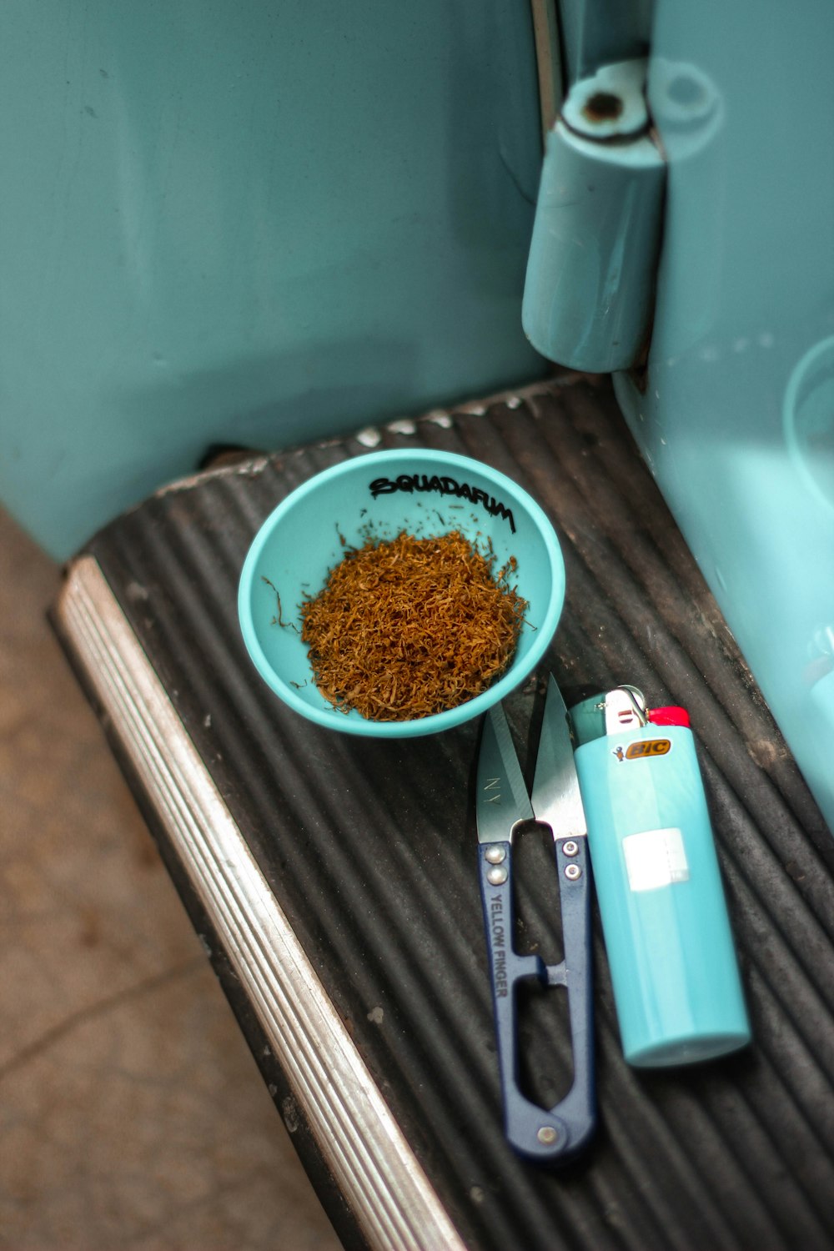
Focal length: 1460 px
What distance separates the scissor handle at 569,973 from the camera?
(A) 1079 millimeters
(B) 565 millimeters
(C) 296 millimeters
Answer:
C
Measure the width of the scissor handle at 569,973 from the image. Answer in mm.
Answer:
19 millimeters.
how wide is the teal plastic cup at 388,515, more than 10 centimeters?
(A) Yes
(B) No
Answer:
B
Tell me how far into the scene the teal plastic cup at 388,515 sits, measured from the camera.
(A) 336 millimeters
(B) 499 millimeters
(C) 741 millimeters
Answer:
A
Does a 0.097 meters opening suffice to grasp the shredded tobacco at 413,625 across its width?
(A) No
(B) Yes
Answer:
B
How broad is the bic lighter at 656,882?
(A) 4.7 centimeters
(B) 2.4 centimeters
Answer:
B
